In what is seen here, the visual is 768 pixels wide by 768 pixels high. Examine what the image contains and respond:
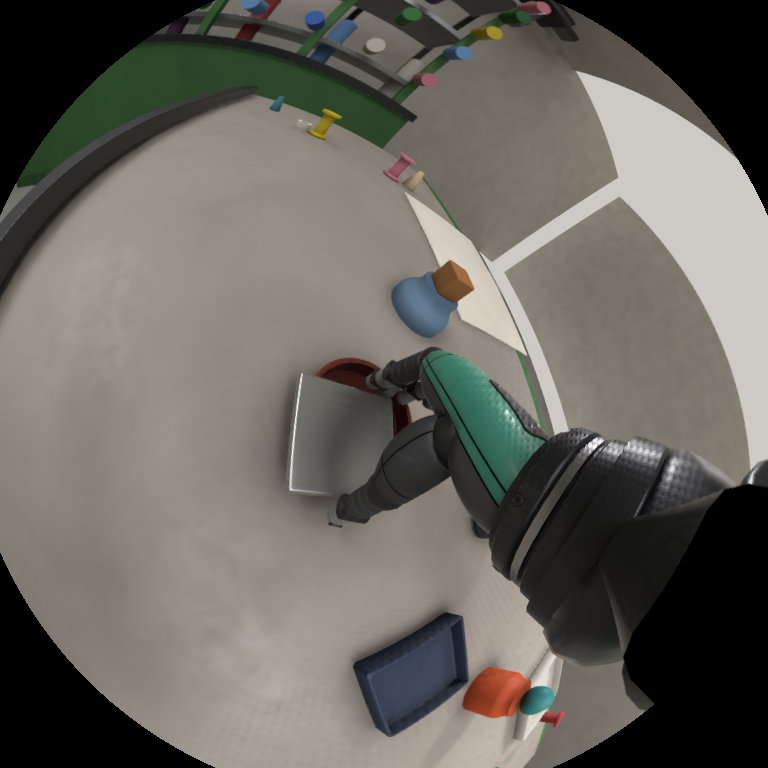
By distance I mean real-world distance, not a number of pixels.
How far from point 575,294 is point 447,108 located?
452.0 cm

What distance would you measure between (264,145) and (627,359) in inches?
232.13

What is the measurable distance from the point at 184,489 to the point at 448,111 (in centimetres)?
452.2

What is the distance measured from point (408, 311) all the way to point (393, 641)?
1.301ft

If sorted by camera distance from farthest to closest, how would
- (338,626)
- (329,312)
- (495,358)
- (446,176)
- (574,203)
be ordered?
(574,203) > (446,176) > (495,358) > (329,312) > (338,626)

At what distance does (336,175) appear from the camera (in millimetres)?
442

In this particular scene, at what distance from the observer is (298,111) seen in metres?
0.59

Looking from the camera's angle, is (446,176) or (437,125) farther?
(446,176)

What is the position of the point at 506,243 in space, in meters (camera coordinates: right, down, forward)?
(2.787, -3.196, 4.668)

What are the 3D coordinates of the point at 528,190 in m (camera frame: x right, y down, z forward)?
(2.781, -3.724, 3.286)

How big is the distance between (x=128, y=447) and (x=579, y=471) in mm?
236

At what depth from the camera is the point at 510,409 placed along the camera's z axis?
0.292 feet

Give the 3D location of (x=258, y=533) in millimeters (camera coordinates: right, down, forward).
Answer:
(-91, 109, 146)

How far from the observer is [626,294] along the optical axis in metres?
3.28

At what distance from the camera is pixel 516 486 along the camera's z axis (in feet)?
0.20

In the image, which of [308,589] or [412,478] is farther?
[308,589]

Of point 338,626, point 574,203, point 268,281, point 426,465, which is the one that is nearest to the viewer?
point 426,465

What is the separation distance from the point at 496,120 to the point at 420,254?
4366 millimetres

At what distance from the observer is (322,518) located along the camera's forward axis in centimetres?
18.1

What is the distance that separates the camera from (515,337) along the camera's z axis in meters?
0.68

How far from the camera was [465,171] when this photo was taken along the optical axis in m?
3.04

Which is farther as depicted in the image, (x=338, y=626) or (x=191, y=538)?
(x=338, y=626)

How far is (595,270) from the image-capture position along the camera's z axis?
12.524ft
